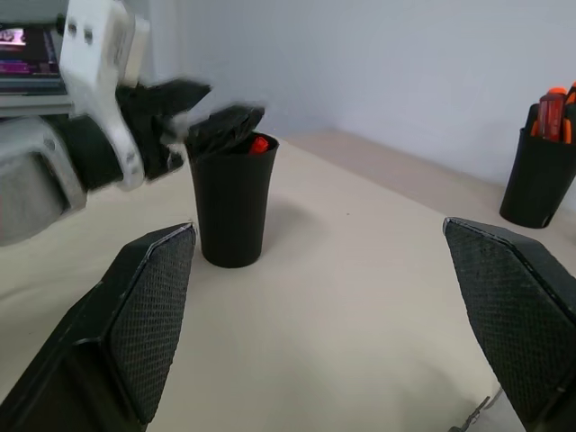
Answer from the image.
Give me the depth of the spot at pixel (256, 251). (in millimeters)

337 mm.

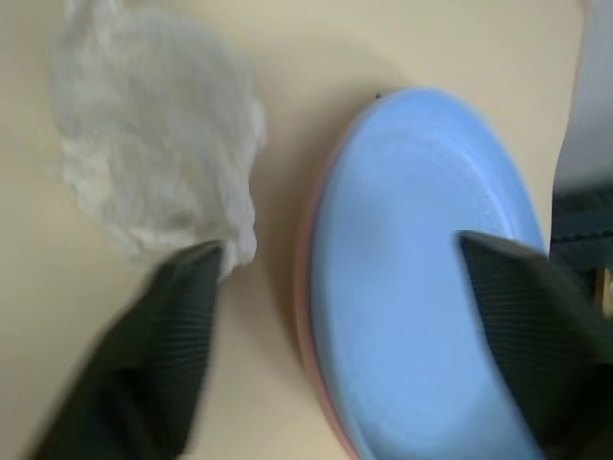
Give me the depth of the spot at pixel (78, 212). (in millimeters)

119 mm.

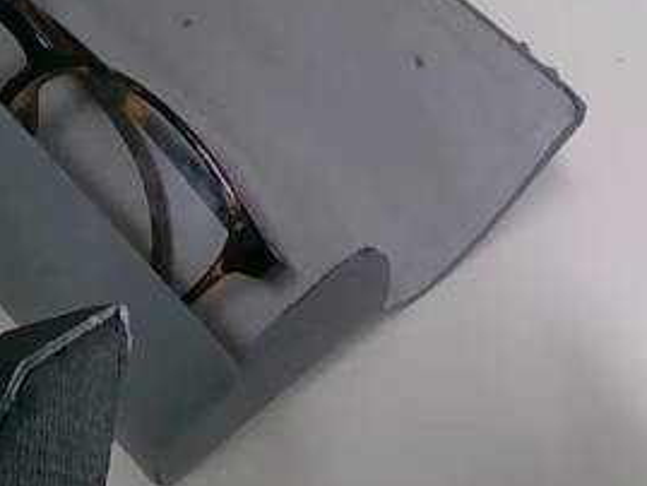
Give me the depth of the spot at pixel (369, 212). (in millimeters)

214 mm.

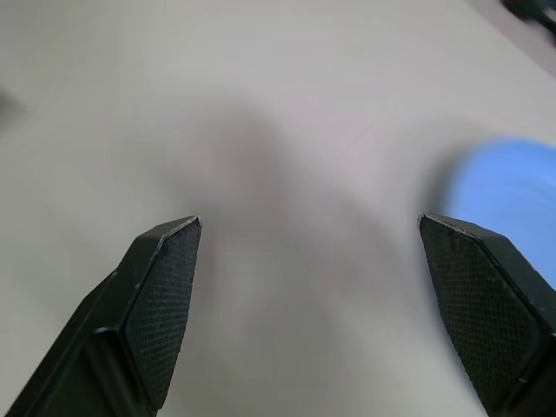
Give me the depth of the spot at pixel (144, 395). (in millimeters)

65 mm.

